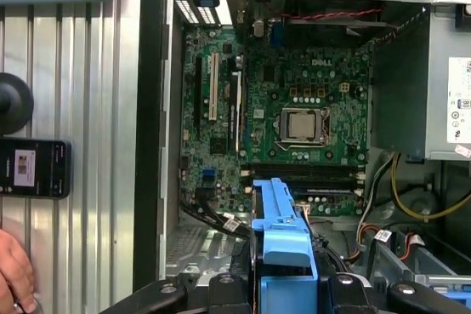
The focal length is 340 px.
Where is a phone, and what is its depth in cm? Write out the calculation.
Pixel: (25, 167)
Edges: (27, 196), (30, 138)
Apparent size = √((30 - 27)² + (196 - 138)²) = 58 px
True size ≈ 7.8 cm
Depth = focal length × true size / apparent size = 340 × 7.8 / 58 = 45.7 cm
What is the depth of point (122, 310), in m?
0.09
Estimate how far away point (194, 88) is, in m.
0.44
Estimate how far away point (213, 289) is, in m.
0.10
